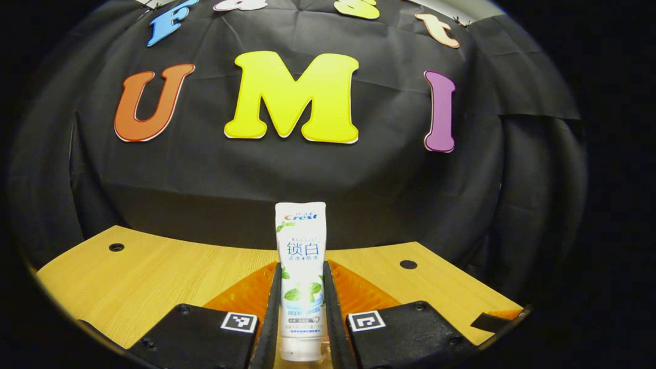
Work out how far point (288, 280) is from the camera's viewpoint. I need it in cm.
11.2 cm
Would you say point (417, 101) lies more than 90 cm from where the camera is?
No
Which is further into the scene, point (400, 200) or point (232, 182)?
Point (400, 200)
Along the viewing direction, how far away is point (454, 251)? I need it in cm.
58.7 cm
